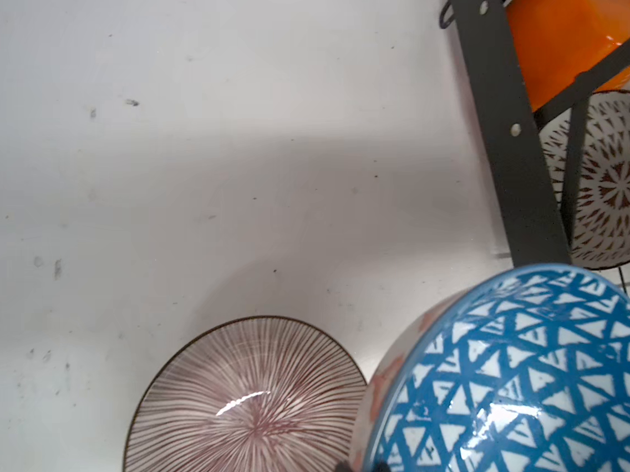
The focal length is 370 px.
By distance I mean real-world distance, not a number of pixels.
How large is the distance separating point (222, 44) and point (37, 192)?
6.00 inches

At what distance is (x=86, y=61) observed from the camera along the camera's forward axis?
273 millimetres

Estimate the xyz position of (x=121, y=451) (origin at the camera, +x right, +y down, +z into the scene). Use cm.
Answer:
(-10.5, 11.2, 21.4)

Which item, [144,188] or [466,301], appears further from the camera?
[144,188]

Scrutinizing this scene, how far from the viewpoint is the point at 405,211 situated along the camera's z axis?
0.284m

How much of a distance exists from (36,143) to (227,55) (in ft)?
0.433

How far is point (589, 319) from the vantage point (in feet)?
0.383

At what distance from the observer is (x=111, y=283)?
9.34 inches

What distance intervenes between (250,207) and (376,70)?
0.504 feet

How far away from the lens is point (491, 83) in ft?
0.897

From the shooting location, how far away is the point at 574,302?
4.50 inches

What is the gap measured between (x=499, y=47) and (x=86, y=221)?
29.4 centimetres

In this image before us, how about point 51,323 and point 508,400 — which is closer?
point 508,400

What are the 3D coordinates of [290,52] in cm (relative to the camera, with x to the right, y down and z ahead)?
(-1.6, -13.1, 30.4)

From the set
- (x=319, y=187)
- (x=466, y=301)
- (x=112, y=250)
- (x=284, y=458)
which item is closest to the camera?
(x=466, y=301)

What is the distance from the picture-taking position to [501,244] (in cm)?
29.1

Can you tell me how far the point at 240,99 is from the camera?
0.285m
